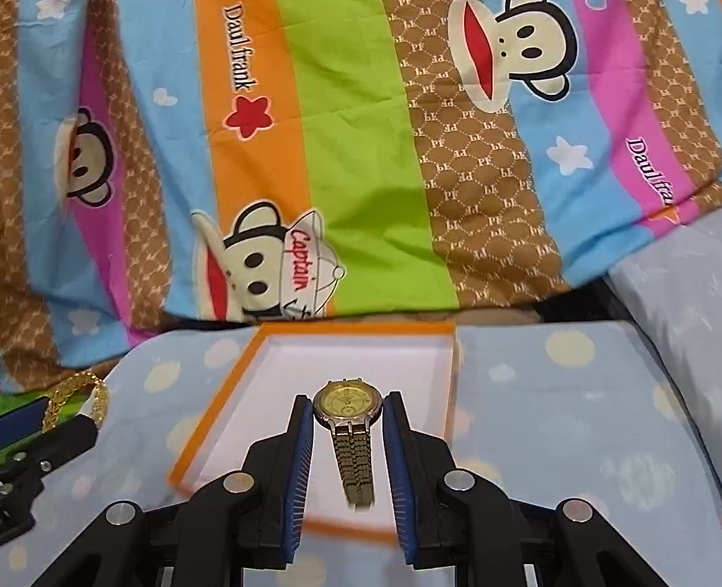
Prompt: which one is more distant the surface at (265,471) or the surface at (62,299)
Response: the surface at (62,299)

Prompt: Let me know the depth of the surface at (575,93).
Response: 0.447 meters

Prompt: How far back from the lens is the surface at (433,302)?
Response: 0.475 meters

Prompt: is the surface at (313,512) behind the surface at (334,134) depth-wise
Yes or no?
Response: no

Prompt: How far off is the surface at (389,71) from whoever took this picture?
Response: 0.475 meters

